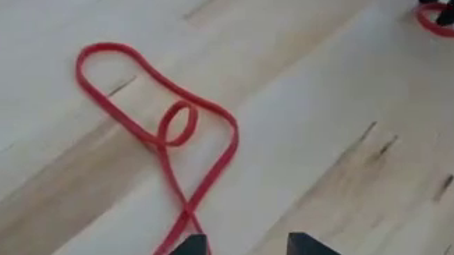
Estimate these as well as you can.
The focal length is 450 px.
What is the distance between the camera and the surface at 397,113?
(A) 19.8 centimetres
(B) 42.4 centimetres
A
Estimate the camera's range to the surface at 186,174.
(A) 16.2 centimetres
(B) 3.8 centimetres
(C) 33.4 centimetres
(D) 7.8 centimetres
A
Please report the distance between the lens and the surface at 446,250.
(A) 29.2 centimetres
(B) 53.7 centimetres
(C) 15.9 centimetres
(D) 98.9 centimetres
C
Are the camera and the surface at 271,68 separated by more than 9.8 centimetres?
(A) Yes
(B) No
A
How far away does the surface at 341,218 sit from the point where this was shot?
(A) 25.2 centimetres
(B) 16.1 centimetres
B
